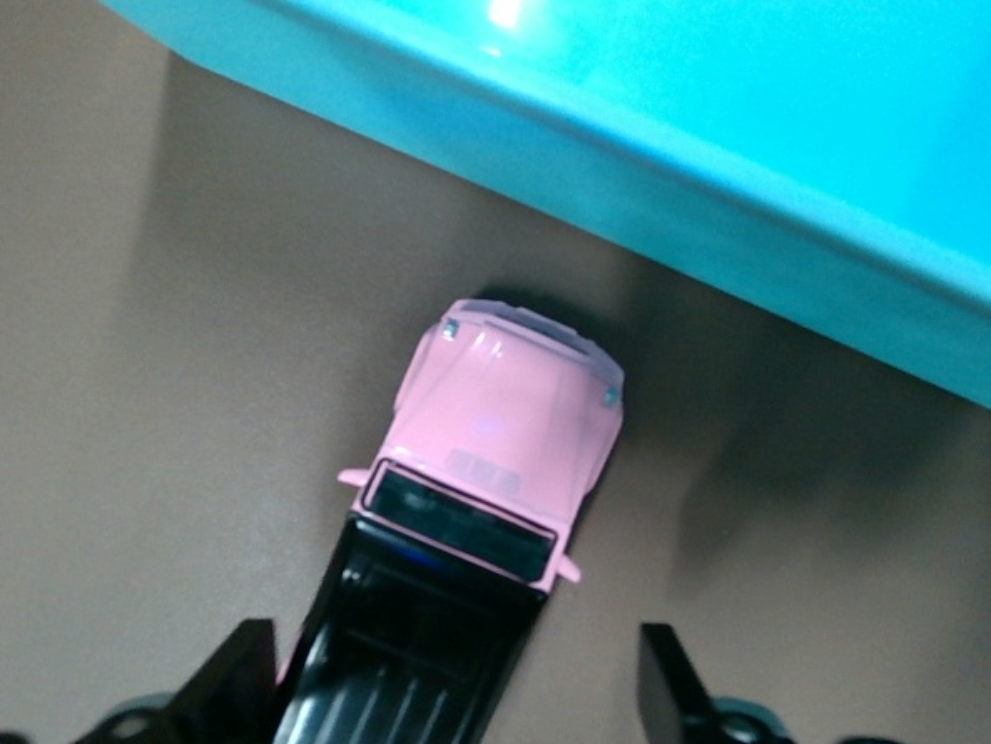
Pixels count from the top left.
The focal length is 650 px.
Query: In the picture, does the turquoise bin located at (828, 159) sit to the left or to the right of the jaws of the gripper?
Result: right
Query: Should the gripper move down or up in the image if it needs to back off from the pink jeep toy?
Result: down
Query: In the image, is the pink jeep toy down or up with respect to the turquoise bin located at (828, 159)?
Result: down
